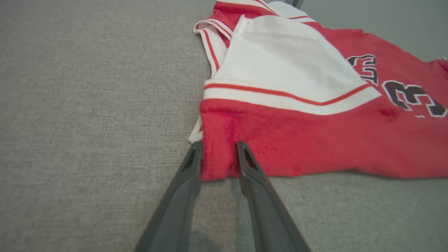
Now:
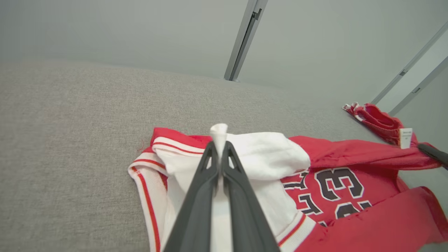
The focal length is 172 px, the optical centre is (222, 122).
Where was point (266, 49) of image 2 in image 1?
out of view
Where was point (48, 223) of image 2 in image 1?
[99, 152]
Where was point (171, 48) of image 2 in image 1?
out of view
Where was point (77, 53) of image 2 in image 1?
out of view
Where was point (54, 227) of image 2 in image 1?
[106, 158]
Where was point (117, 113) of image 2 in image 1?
[170, 37]
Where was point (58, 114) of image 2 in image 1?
[104, 34]
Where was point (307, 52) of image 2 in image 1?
out of view
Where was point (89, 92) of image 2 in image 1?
[136, 15]
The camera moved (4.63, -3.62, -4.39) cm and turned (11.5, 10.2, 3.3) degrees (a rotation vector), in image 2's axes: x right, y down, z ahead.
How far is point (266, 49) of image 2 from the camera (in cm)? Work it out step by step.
Same point in image 1: out of view, so can't triangulate
Estimated depth ≈ 67.4 cm
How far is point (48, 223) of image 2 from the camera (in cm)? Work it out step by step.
Same point in image 1: (99, 152)
Lens distortion: too large to triangulate
Estimated depth ≈ 11.7 cm
